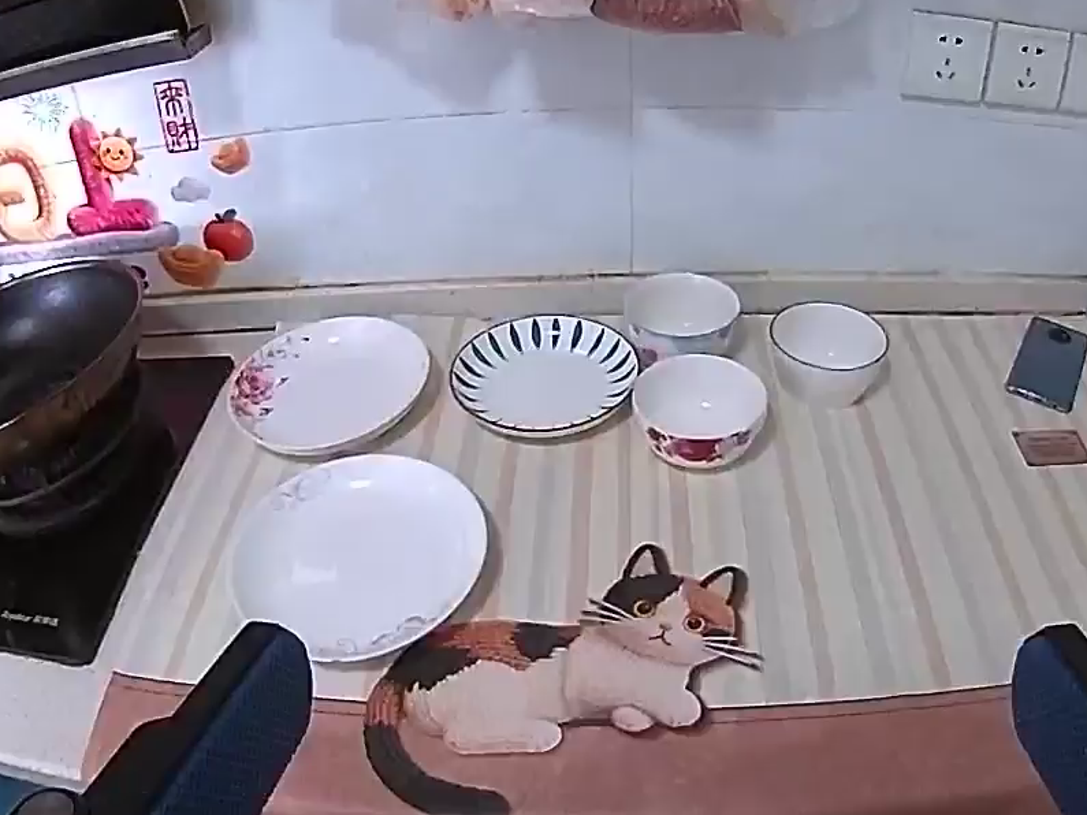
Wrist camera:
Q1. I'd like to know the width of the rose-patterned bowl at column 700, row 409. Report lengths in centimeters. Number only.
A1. 11.8

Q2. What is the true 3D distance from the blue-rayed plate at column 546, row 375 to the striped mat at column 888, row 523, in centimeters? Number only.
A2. 35.8

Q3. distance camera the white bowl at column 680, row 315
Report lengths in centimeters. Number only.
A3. 84.7

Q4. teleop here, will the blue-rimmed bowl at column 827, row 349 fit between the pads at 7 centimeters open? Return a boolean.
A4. false

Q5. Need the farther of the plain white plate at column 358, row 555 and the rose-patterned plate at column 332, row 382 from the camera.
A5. rose-patterned plate

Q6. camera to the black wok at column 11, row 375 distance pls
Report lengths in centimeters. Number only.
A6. 68.1

